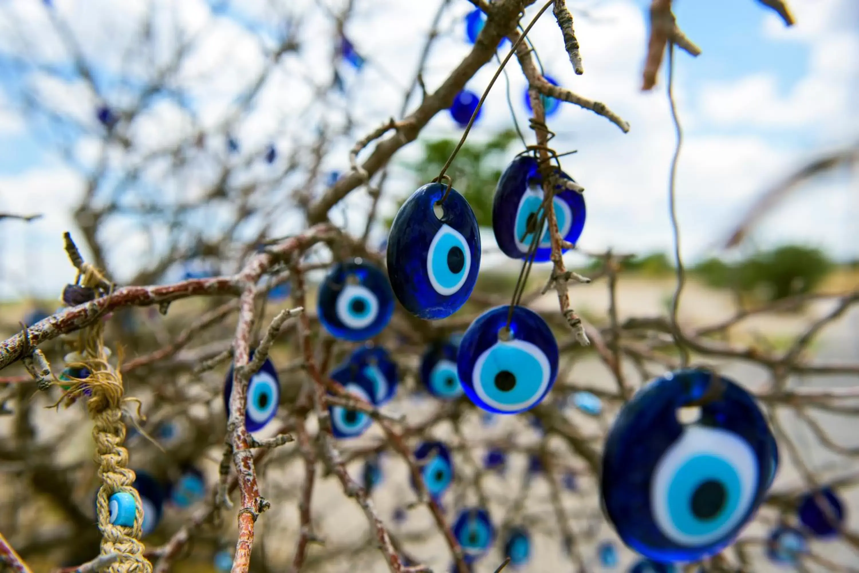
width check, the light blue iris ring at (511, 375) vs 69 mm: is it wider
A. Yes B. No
B. No
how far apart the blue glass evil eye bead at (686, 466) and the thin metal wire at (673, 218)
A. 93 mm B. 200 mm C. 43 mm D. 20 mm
A. 93 mm
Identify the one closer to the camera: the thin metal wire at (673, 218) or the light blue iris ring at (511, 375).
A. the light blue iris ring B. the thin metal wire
B. the thin metal wire
